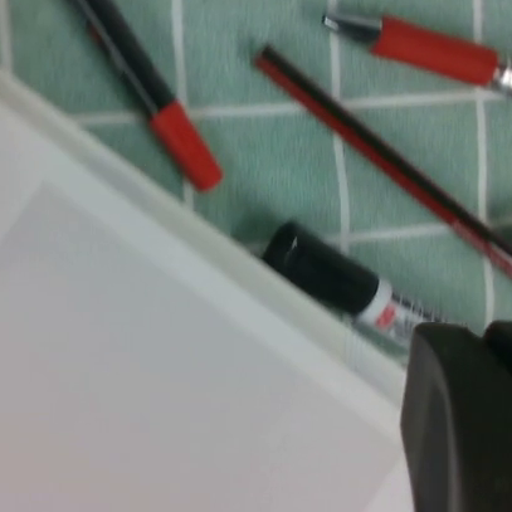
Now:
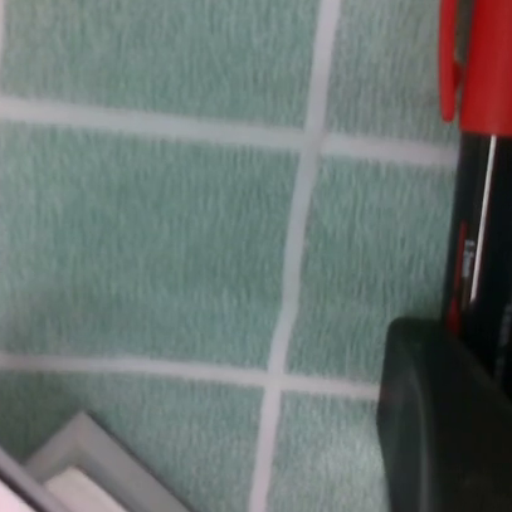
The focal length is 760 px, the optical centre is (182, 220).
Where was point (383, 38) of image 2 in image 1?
out of view
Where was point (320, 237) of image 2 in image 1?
out of view
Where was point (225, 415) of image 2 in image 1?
out of view
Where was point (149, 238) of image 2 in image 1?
out of view
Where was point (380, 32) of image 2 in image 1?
out of view
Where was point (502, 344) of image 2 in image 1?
on the gripper
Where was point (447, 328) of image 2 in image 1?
on the gripper
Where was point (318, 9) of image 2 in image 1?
out of view
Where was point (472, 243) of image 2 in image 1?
out of view
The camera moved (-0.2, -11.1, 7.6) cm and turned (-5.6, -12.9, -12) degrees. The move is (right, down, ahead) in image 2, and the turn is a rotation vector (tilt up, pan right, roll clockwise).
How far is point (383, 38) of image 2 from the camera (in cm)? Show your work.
Match in image 1: out of view, so can't triangulate
Depth ≈ 10.5 cm
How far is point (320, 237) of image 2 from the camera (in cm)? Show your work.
Match in image 1: out of view, so can't triangulate
Depth ≈ 11.1 cm
